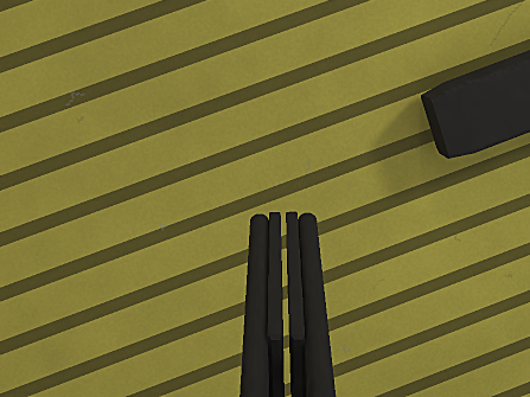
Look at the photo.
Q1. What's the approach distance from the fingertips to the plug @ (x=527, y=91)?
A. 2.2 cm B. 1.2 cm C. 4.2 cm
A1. C.

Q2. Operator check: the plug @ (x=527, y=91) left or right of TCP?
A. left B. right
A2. B.

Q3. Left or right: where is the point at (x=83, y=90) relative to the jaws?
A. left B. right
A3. A.

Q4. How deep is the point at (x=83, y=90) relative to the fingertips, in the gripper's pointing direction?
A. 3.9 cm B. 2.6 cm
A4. A.

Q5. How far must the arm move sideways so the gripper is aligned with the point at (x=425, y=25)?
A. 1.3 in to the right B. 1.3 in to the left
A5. A.

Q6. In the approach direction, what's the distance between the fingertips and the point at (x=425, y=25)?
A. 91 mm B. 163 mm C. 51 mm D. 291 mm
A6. C.

